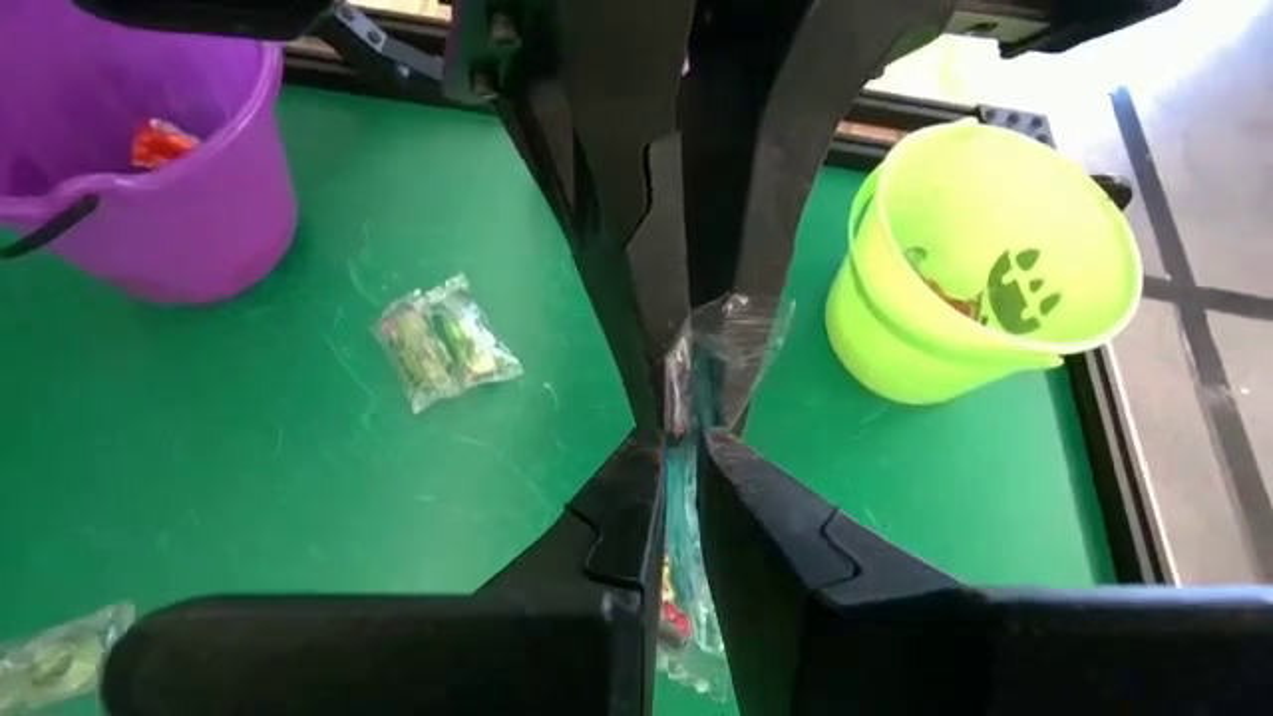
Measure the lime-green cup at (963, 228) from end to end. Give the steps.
True size ≈ 14.5 cm
Edge pixels: (932, 128), (1008, 374)
Size in pixels = √((1008 - 932)² + (374 - 128)²) = 257 px
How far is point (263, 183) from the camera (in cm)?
33.8
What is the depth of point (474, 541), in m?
0.34
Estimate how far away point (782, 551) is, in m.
0.07
